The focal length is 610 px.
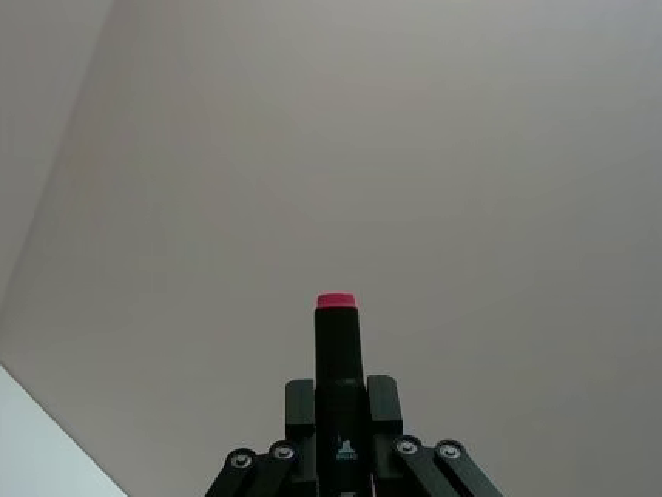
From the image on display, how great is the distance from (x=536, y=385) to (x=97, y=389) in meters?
0.46

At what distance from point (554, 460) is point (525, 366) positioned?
59 millimetres

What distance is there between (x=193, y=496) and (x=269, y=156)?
311 mm

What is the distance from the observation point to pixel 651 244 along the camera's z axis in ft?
1.20

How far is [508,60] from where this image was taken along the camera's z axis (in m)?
0.43

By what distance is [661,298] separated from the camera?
1.175ft

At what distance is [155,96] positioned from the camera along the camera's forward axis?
66.0cm

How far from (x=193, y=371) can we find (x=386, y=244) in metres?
0.23

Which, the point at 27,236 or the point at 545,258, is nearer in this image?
the point at 545,258

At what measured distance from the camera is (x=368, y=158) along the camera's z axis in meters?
0.49

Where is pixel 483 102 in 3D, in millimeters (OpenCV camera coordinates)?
(112, -107, 440)

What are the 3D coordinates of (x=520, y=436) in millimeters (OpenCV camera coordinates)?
(122, 120, 397)

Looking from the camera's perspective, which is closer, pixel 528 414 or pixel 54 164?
pixel 528 414

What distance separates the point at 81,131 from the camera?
0.73 m

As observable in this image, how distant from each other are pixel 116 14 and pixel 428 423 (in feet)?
1.96

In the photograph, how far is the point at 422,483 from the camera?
12.9 cm

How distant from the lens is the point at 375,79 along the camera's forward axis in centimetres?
49.6

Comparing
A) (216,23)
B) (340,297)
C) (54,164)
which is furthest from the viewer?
(54,164)

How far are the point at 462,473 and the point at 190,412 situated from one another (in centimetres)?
47.3

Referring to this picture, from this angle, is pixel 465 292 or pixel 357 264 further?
pixel 357 264

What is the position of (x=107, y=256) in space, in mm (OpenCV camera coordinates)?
(-247, 9, 670)

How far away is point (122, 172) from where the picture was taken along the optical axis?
67.5 cm

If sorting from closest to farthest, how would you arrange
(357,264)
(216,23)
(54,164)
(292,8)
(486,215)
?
(486,215) → (357,264) → (292,8) → (216,23) → (54,164)
